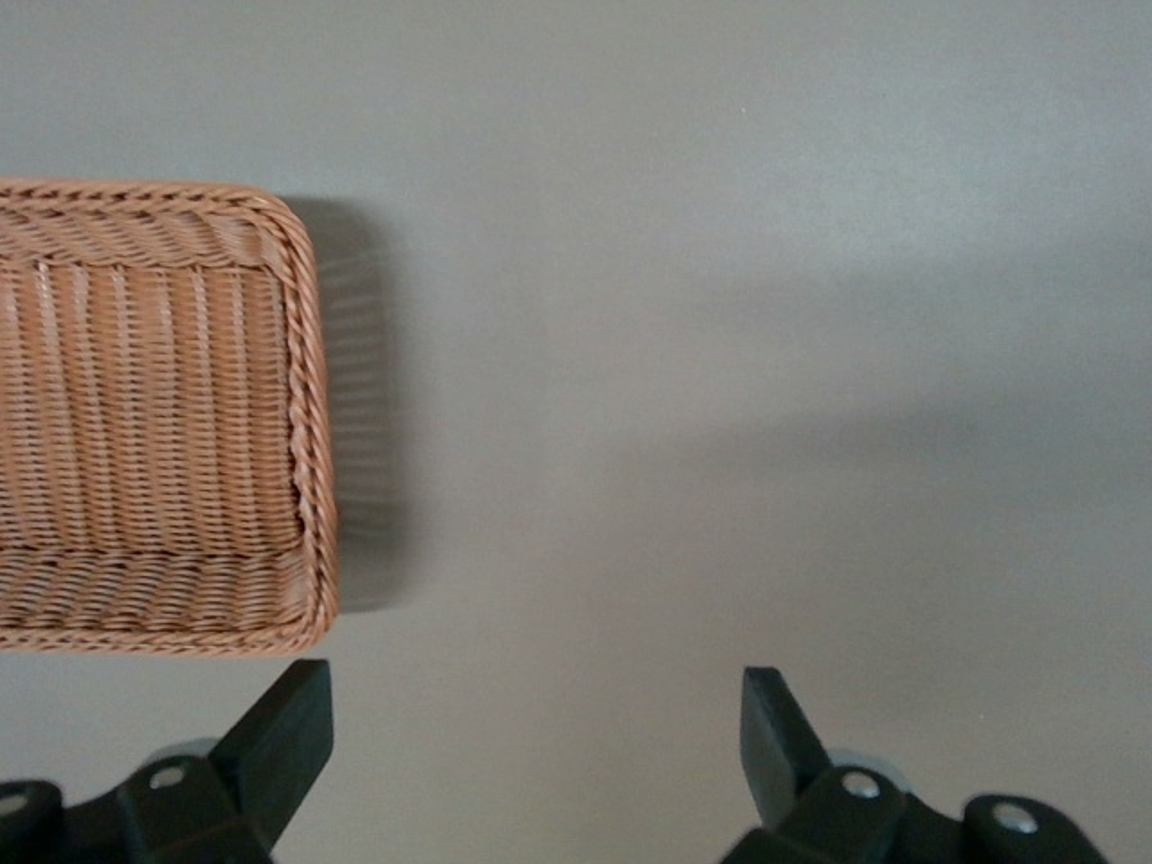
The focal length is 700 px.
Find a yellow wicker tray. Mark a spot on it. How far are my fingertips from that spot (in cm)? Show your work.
Where the fingertips would meet: pixel (537, 703), depth ≈ 16.4 cm
Yellow wicker tray: pixel (170, 512), depth ≈ 42.0 cm
Forward = object depth − fingertip depth = 42.0 − 16.4 = 25.6 cm
Right of the fingertips ≈ -23.9 cm
Down from the fingertips ≈ -1.8 cm
Distance = √(forward² + right² + down²) = √(25.6² + (-23.9)² + (-1.8)²) = 35.1 cm
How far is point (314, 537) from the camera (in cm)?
36.6
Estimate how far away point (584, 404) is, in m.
0.418
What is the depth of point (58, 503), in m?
0.419
